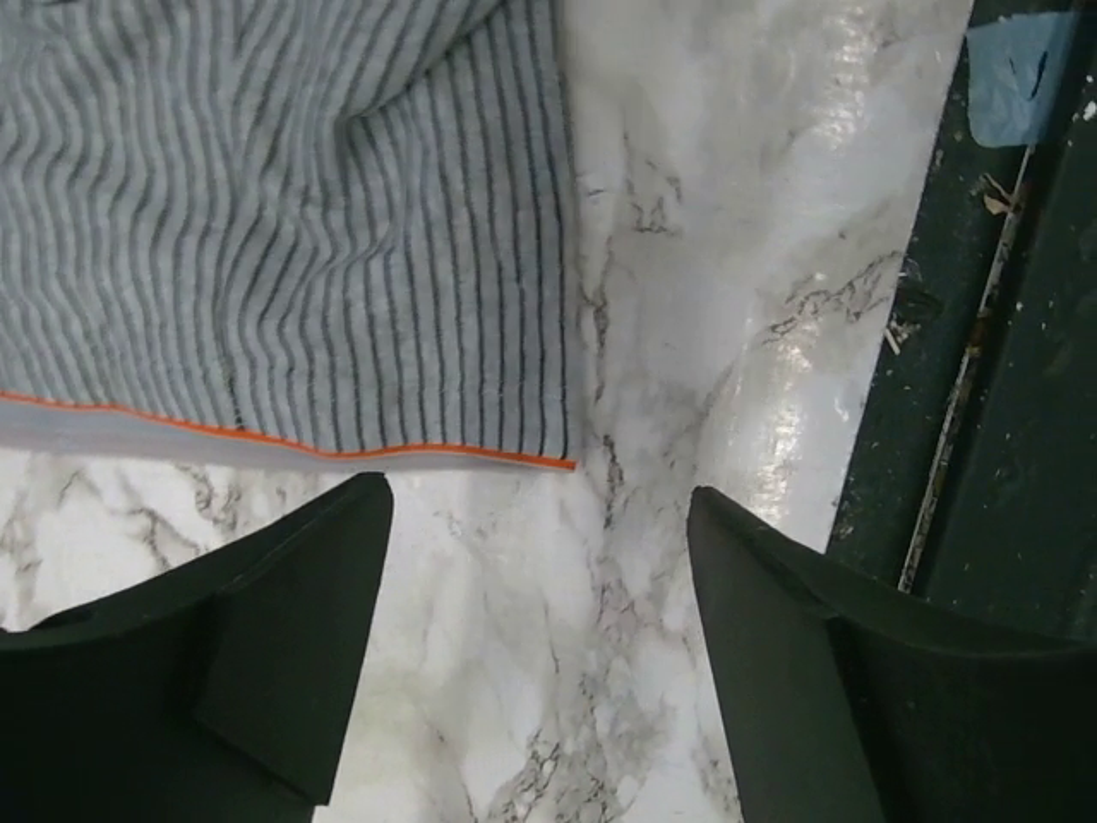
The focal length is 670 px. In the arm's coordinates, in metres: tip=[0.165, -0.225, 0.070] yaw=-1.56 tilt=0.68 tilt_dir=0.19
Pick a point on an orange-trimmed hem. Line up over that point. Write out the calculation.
Orange-trimmed hem: pixel (261, 438)
Going straight down, the gripper lands at: (560, 442)
Offset right in the image ≈ -0.098 m
Offset up in the image ≈ -0.002 m
Image right, in the arm's axes = (cos(yaw), sin(yaw)) = (cos(-1.56), sin(-1.56)) = (0.011, -1.000)
Image up, in the arm's axes = (-sin(yaw), cos(yaw)) = (1.000, 0.011)
Move = offset right * image right + offset up * image up = -0.098 * (0.011, -1.000) + (-0.002) * (1.000, 0.011) = (-0.003, 0.098) m
Target = tip + move = (0.165, -0.225) + (-0.003, 0.098) = (0.162, -0.127) m
Distance to move = sqrt((-0.003)^2 + 0.098^2) = 0.098 m
Lined up to begin with (within 0.02 m)? 0.098 >= 0.02, so no
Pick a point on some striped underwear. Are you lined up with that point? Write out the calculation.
Striped underwear: pixel (287, 213)
Going straight down, the gripper lands at: (560, 442)
Offset right in the image ≈ -0.082 m
Offset up in the image ≈ 0.068 m
Image right, in the arm's axes = (cos(yaw), sin(yaw)) = (cos(-1.56), sin(-1.56)) = (0.011, -1.000)
Image up, in the arm's axes = (-sin(yaw), cos(yaw)) = (1.000, 0.011)
Move = offset right * image right + offset up * image up = -0.082 * (0.011, -1.000) + 0.068 * (1.000, 0.011) = (0.067, 0.083) m
Target = tip + move = (0.165, -0.225) + (0.067, 0.083) = (0.232, -0.142) m
Distance to move = sqrt(0.067^2 + 0.083^2) = 0.107 m
Lined up (within 0.02 m)? 0.107 >= 0.02, so no
